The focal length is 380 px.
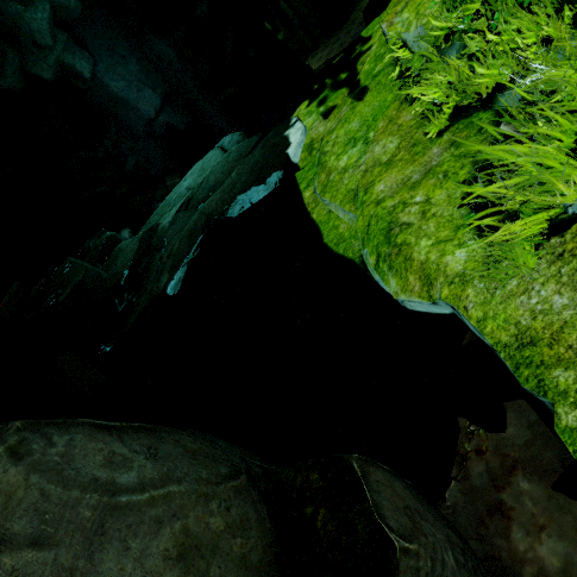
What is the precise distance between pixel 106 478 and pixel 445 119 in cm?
338

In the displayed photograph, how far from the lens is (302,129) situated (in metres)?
7.21

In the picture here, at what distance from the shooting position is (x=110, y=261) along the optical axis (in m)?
13.2

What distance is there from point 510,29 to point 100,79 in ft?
65.8

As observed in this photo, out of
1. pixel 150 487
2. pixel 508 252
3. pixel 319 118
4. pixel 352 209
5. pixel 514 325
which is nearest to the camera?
pixel 150 487

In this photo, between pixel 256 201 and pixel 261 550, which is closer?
pixel 261 550

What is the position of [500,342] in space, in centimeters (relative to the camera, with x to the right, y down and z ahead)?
(120, 31, 228)

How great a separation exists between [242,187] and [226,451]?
632cm

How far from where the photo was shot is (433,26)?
139 inches

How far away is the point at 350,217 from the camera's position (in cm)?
447

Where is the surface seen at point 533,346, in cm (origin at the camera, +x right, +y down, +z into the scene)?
(128, 31, 211)

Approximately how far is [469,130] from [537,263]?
5.98 feet

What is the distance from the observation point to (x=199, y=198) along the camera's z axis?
434 inches

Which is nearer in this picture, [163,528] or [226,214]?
[163,528]

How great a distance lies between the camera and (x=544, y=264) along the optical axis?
2.16 m

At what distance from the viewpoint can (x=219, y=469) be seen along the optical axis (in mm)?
1993

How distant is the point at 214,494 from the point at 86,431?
0.68 metres

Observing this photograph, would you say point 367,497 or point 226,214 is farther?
point 226,214

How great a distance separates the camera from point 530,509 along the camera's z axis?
1.92 m

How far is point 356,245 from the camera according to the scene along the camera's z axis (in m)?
4.24

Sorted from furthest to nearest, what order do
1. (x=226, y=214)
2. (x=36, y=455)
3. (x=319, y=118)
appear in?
(x=226, y=214), (x=319, y=118), (x=36, y=455)

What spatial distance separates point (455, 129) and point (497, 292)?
1916 millimetres

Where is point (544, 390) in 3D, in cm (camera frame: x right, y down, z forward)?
(126, 51, 200)
